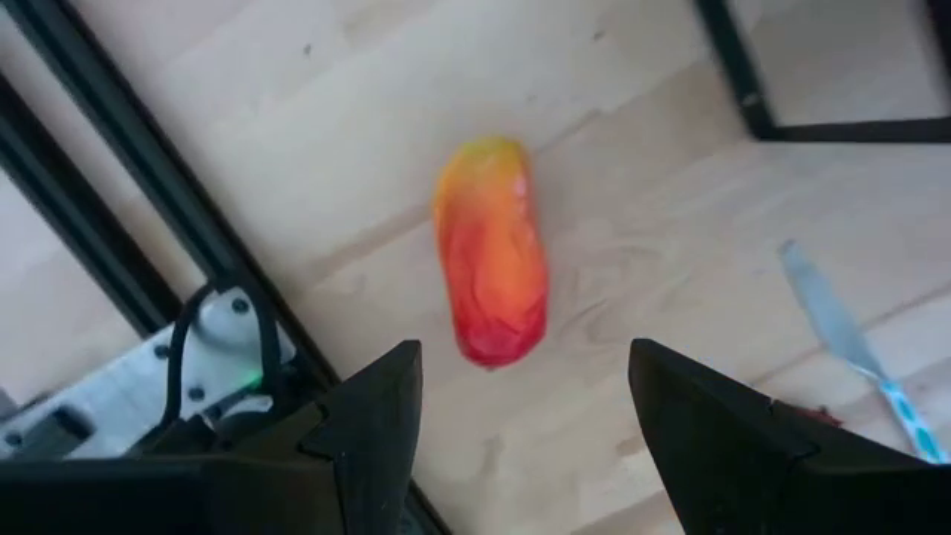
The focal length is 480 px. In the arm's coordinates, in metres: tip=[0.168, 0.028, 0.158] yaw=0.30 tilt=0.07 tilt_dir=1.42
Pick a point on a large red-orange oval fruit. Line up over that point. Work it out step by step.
Large red-orange oval fruit: at (483, 208)
Spot straight below the gripper: (493, 239)
Offset right in the picture ≈ -0.005 m
Offset up in the picture ≈ 0.014 m
Picture right, in the arm's axes = (cos(yaw), sin(yaw)) = (cos(0.30), sin(0.30)) = (0.955, 0.296)
Picture up, in the arm's axes = (-sin(yaw), cos(yaw)) = (-0.296, 0.955)
Move = offset right * picture right + offset up * picture up = -0.005 * (0.955, 0.296) + 0.014 * (-0.296, 0.955) = (-0.009, 0.012) m
New position = tip + move = (0.168, 0.028) + (-0.009, 0.012) = (0.159, 0.040) m
Distance to move = sqrt((-0.009)^2 + 0.012^2) = 0.015 m
Lined up to begin with (within 0.02 m)? 0.015 < 0.02, so yes
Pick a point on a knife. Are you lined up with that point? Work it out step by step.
Knife: at (837, 329)
Spot straight below the gripper: (493, 239)
Offset right in the picture ≈ 0.215 m
Offset up in the picture ≈ -0.067 m
Picture right, in the arm's axes = (cos(yaw), sin(yaw)) = (cos(0.30), sin(0.30)) = (0.955, 0.296)
Picture up, in the arm's axes = (-sin(yaw), cos(yaw)) = (-0.296, 0.955)
Move = offset right * picture right + offset up * picture up = 0.215 * (0.955, 0.296) + (-0.067) * (-0.296, 0.955) = (0.225, 0.000) m
New position = tip + move = (0.168, 0.028) + (0.225, 0.000) = (0.393, 0.028) m
Distance to move = sqrt(0.225^2 + 0.000^2) = 0.225 m
Lined up (within 0.02 m)? 0.225 >= 0.02, so no
